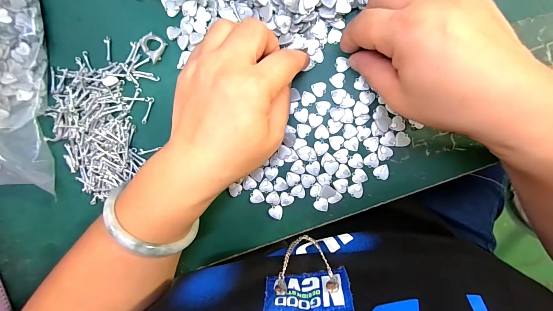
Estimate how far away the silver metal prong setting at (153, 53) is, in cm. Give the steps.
Edges: (142, 36), (161, 59)
Real size ~ 2.5 cm
Size in pixels = sqrt((161 - 142)**2 + (59 - 36)**2) = 30 px
Focal length ~ 280 px
Distance from the camera = focal length * real size / size in pixels = 280 * 2.5 / 30 = 23.3 cm
